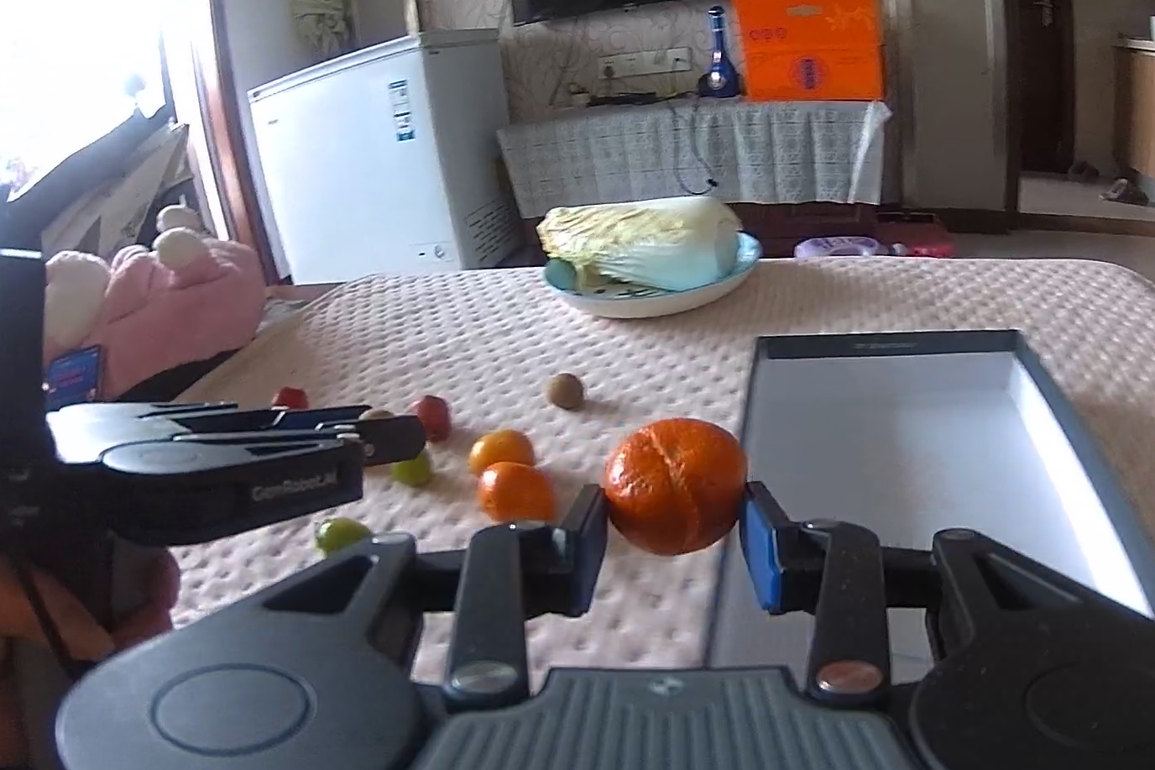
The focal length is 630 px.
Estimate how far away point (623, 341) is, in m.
0.499
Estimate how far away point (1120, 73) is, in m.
2.503
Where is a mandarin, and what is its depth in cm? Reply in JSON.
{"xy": [675, 479], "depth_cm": 13.2}
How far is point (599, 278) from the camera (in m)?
0.589
